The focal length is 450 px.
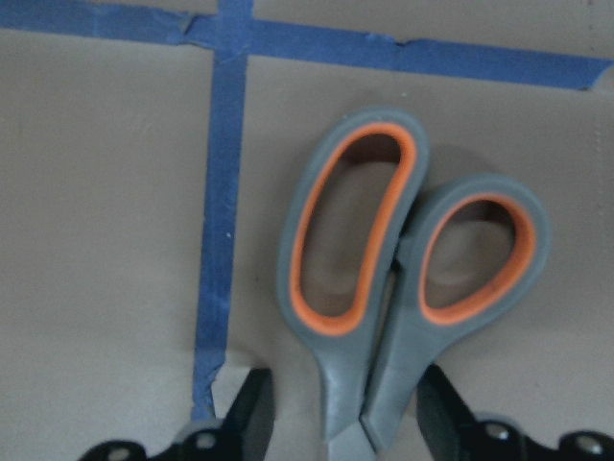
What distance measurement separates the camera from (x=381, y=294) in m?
0.14

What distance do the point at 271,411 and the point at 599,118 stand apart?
138 millimetres

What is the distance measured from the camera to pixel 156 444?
0.491ft

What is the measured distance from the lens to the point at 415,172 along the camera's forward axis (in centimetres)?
13.1

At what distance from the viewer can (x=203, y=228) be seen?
0.456ft

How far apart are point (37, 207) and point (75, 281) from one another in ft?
0.08

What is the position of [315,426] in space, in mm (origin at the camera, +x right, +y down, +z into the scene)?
(2, 66, 151)

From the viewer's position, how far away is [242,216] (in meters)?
0.14

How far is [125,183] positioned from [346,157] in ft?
0.22

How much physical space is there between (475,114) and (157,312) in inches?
4.60

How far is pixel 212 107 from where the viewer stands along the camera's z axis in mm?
134

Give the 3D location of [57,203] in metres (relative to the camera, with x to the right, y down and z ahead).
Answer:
(-0.077, -0.008, 0.137)

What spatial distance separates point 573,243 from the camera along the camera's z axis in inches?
5.63

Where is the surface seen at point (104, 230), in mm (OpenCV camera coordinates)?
(-63, 0, 138)

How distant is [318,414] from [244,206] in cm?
7.4

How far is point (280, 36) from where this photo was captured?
0.13m

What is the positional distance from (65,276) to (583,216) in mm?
165

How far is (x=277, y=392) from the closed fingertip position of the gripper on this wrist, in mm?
25

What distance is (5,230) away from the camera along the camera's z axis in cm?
13.7

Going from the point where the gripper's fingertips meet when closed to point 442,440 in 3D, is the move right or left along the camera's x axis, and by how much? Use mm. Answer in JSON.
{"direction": "right", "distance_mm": 25}

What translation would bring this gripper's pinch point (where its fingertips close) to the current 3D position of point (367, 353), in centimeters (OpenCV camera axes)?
(0.7, -1.9, -2.1)
